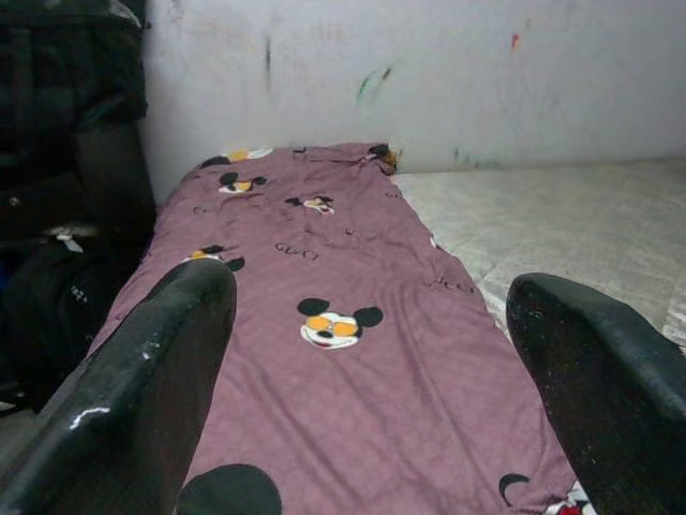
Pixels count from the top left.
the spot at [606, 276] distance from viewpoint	33.4in.
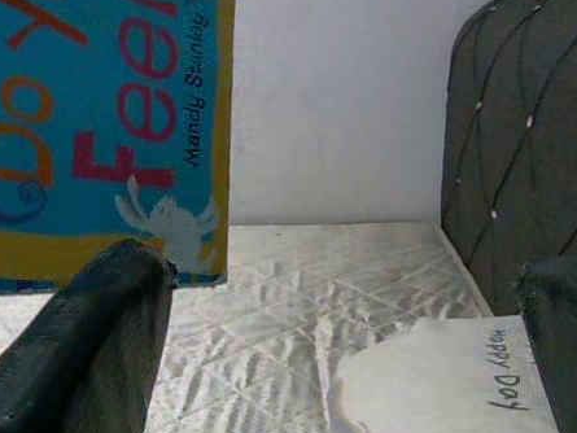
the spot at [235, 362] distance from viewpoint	33.5in.
